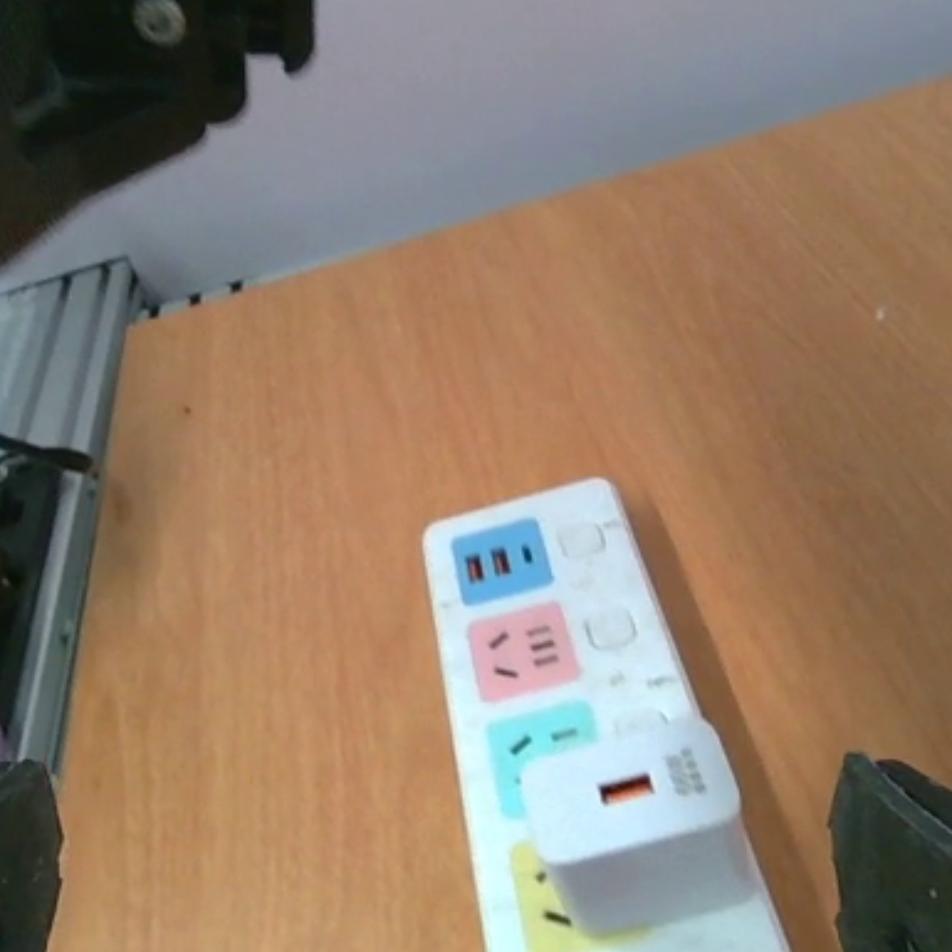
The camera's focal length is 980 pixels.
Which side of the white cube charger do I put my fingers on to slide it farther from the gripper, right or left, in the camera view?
Left
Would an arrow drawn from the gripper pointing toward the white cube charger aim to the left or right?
Right
